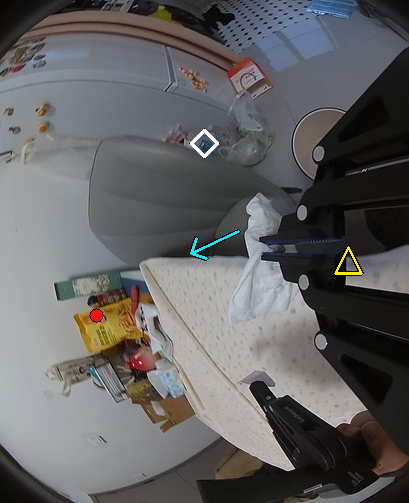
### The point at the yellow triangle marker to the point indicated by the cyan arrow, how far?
approx. 59.9 cm

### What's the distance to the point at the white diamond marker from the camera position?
approx. 88.0 cm

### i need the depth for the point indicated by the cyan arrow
approx. 74.1 cm

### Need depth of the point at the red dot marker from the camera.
approx. 67.1 cm

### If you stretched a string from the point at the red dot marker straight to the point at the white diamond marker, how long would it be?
approx. 95.9 cm

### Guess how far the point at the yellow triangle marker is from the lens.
approx. 20.0 cm

